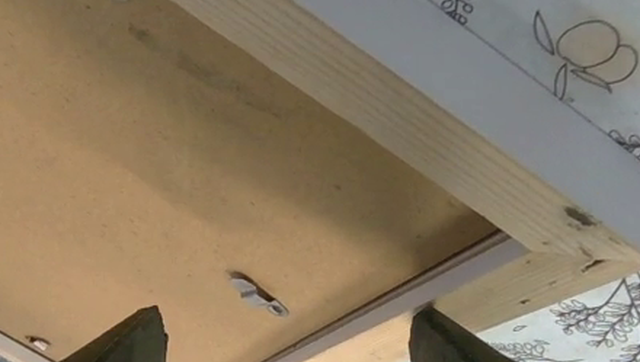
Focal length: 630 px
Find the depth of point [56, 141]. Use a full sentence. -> From the lens, point [56, 141] is about 6.6 inches away.
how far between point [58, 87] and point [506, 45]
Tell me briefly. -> Straight-line distance, point [58, 87] to point [506, 45]: 4.0 inches.
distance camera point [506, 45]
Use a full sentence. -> In this image, the depth of point [506, 45] is roughly 4.5 inches.
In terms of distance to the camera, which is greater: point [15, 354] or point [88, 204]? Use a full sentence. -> Of point [15, 354] and point [88, 204], the one with the larger depth is point [15, 354].
